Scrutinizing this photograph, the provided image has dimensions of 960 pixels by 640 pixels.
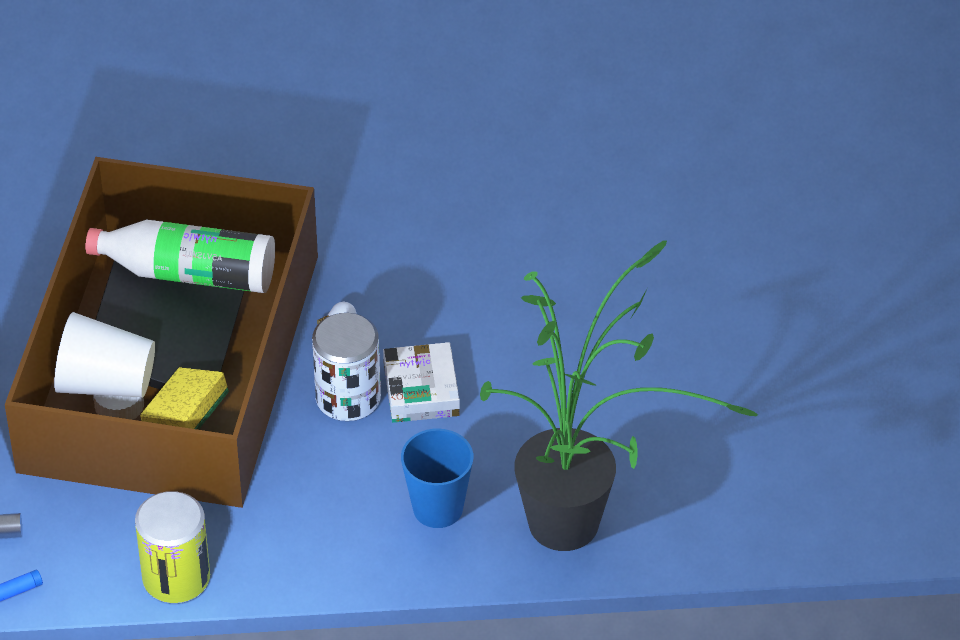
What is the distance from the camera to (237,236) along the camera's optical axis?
3.935 metres

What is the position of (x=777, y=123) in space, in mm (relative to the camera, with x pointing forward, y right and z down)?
(4253, 362, -239)

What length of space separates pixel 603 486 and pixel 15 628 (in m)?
0.651

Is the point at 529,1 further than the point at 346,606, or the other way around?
the point at 529,1

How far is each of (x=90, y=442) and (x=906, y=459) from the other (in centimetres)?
90.8

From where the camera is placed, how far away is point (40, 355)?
3.910 metres

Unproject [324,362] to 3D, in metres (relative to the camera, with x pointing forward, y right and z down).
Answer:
(3.876, -0.173, 0.047)

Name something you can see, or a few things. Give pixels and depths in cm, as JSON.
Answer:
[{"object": "bottle", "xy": [189, 254], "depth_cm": 392.8}]

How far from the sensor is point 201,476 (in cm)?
383.8

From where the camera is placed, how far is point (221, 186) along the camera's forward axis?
4.041 m

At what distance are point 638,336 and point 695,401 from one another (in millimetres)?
115

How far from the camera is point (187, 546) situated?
146.02 inches

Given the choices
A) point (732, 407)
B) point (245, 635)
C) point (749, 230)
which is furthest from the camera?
point (245, 635)

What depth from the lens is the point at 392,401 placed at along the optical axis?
12.885ft

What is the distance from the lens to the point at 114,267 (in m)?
3.983

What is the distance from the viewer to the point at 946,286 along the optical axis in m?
4.079

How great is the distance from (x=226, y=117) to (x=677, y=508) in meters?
0.802

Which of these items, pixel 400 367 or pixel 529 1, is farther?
pixel 529 1
